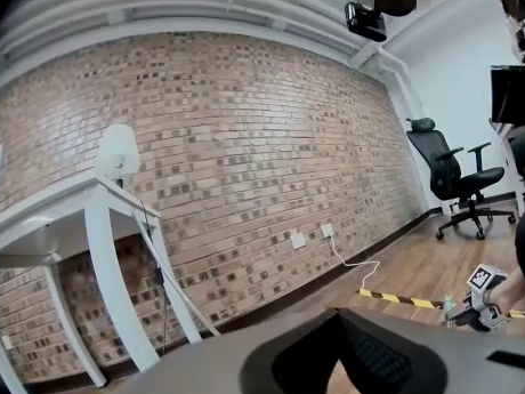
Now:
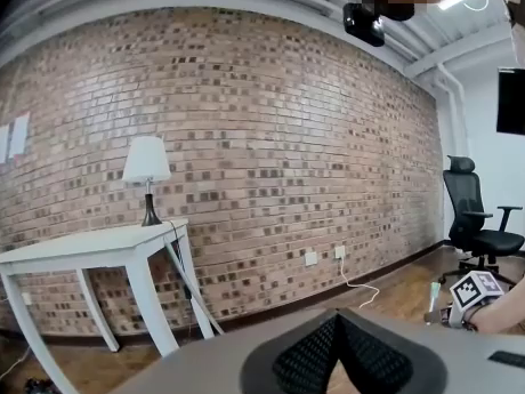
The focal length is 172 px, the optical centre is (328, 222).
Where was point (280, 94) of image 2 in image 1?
[238, 92]
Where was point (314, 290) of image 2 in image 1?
[309, 276]
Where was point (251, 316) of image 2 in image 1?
[245, 317]
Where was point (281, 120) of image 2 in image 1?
[242, 113]
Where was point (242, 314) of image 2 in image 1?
[234, 317]
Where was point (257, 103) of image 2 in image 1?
[217, 101]
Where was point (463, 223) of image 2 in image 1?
[441, 172]
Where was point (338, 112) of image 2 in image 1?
[295, 101]
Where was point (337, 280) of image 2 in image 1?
[332, 261]
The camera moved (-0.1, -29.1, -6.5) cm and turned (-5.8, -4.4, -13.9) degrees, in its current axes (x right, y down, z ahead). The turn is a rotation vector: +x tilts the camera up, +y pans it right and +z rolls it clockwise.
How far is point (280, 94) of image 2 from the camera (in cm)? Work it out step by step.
In image 1: (238, 92)
Lens distortion: too large to triangulate
Estimated depth ≈ 96.9 cm
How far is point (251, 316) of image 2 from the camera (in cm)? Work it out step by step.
In image 1: (245, 317)
Lens distortion: too large to triangulate
Estimated depth ≈ 99.9 cm
